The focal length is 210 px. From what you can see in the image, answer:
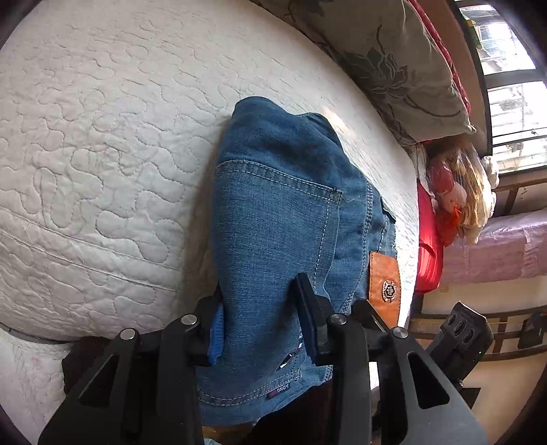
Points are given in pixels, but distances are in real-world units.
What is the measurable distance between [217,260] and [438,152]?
1258mm

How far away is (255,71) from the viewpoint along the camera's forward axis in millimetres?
187

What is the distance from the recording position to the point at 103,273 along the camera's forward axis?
0.347 ft

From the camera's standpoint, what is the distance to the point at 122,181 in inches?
4.35

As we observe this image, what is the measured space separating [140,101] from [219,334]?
16.0 cm

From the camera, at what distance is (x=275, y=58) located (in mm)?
214

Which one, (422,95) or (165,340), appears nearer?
(165,340)

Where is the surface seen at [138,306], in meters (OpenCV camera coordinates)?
(-0.086, 0.056, 0.118)

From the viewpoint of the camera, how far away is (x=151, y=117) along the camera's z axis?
120 millimetres

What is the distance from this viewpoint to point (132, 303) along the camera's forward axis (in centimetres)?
11.6

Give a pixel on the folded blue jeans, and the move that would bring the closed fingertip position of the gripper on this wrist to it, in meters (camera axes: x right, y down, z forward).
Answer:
(284, 219), offset (0.012, -0.038, -0.004)

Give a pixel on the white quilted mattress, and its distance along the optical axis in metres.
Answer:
(103, 137), 0.101 metres

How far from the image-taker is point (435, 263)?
31.04 inches

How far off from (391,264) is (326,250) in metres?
0.12

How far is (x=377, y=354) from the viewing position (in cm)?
6.5

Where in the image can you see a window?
(506, 86)

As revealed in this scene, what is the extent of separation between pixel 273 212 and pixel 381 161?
368 mm

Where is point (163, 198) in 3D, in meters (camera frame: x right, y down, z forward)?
(-0.067, -0.018, 0.129)

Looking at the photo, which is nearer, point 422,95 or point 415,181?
point 422,95

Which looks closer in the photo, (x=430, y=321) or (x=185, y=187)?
(x=185, y=187)
